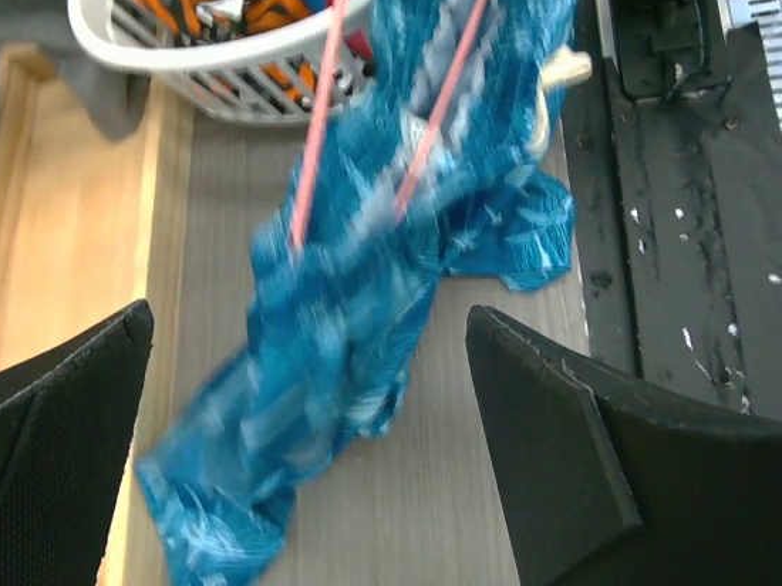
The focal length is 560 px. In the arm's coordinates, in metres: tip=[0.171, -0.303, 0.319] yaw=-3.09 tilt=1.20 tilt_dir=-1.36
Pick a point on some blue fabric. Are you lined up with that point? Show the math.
Blue fabric: at (341, 322)
Going straight down, the gripper lands at: (470, 381)
Gap right in the image ~ -0.026 m
Gap up in the image ~ 0.014 m
Image right, in the arm's axes = (cos(yaw), sin(yaw)) = (cos(-3.09), sin(-3.09)) = (-0.999, -0.052)
Image up, in the arm's axes = (-sin(yaw), cos(yaw)) = (0.052, -0.999)
Move = gap right * image right + gap up * image up = -0.026 * (-0.999, -0.052) + 0.014 * (0.052, -0.999) = (0.027, -0.013) m
New position = tip + move = (0.171, -0.303) + (0.027, -0.013) = (0.198, -0.316) m
Length of the move = sqrt(0.027**2 + (-0.013)**2) = 0.030 m
Lined up (within 0.02 m)? 0.030 >= 0.02, so no
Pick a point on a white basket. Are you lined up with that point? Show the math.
White basket: at (120, 34)
Going straight down, the gripper lands at: (470, 381)
Gap right in the image ~ -0.245 m
Gap up in the image ~ 0.280 m
Image right, in the arm's axes = (cos(yaw), sin(yaw)) = (cos(-3.09), sin(-3.09)) = (-0.999, -0.052)
Image up, in the arm's axes = (-sin(yaw), cos(yaw)) = (0.052, -0.999)
Move = gap right * image right + gap up * image up = -0.245 * (-0.999, -0.052) + 0.280 * (0.052, -0.999) = (0.259, -0.267) m
New position = tip + move = (0.171, -0.303) + (0.259, -0.267) = (0.430, -0.570) m
Length of the move = sqrt(0.259**2 + (-0.267)**2) = 0.372 m
Lined up (within 0.02 m)? 0.372 >= 0.02, so no
